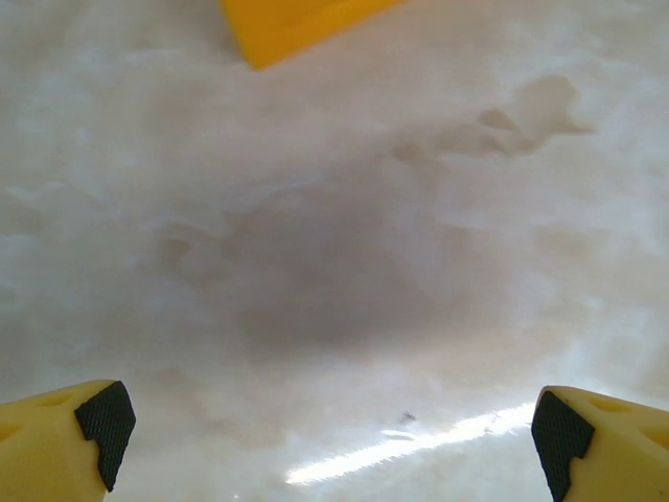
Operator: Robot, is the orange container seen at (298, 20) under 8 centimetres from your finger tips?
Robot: no
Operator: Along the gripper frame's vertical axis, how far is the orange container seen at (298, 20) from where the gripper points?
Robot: up by 8.1 centimetres
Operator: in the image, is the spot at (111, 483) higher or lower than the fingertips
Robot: lower
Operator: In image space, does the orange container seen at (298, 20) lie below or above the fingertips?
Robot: above
